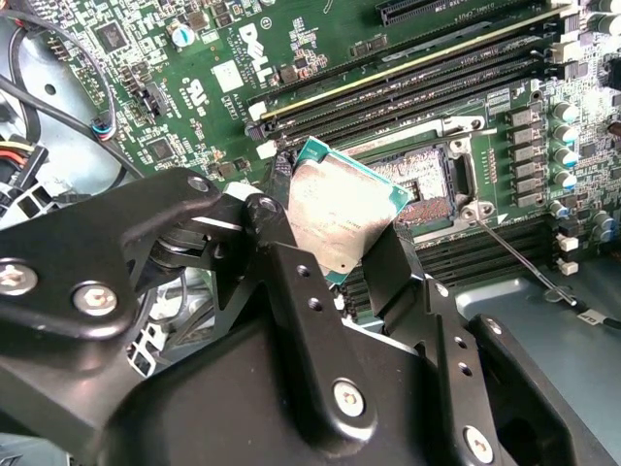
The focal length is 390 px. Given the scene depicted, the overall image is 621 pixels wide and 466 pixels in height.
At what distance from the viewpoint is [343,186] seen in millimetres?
145

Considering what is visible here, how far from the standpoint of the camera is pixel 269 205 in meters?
0.12

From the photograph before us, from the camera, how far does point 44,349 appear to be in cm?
5.5

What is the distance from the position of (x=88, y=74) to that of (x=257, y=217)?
0.15 m

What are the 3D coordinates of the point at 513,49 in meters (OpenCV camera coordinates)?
(0.099, -0.087, 0.183)

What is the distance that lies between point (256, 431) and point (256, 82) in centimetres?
17.5

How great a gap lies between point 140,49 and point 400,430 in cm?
19.9

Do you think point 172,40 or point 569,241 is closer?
point 172,40

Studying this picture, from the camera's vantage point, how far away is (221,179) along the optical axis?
224 mm

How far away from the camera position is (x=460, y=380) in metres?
0.08

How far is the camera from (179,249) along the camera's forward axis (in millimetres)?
107

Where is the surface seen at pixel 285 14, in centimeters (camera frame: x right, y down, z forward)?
(-1.1, -10.2, 17.8)

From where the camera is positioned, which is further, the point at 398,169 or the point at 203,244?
the point at 398,169

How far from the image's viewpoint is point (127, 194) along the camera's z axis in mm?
90

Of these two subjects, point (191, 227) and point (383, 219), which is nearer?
point (191, 227)

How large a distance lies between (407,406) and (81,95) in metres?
0.22

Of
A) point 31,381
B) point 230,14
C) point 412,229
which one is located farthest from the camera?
point 412,229

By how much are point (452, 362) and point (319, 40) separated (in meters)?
0.16

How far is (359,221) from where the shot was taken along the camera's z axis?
14.9 centimetres

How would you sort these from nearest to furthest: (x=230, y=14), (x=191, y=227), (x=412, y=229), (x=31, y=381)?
(x=31, y=381) < (x=191, y=227) < (x=230, y=14) < (x=412, y=229)

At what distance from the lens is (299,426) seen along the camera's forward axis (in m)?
0.06

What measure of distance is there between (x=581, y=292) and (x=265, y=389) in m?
0.25

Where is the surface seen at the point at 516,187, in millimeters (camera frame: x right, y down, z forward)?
(121, -25, 222)
